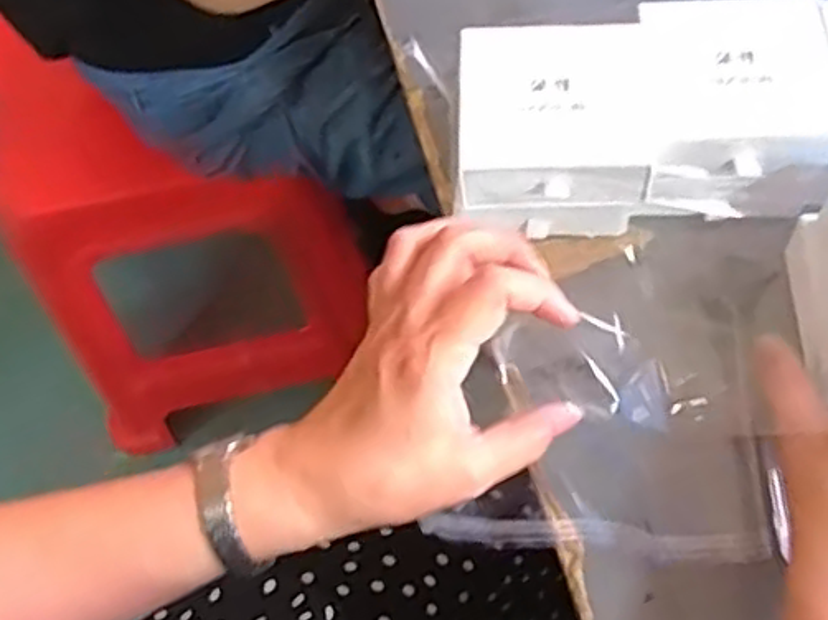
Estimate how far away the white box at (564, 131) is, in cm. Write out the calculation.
Edge pixels: (552, 26), (552, 236)
Actual size ~ 11.0 cm
Size in the image = 236 - 26 = 210 px
Focal length ~ 920 px
Distance from the camera = focal length * actual size / size in the image = 920 * 11.0 / 210 = 48.2 cm
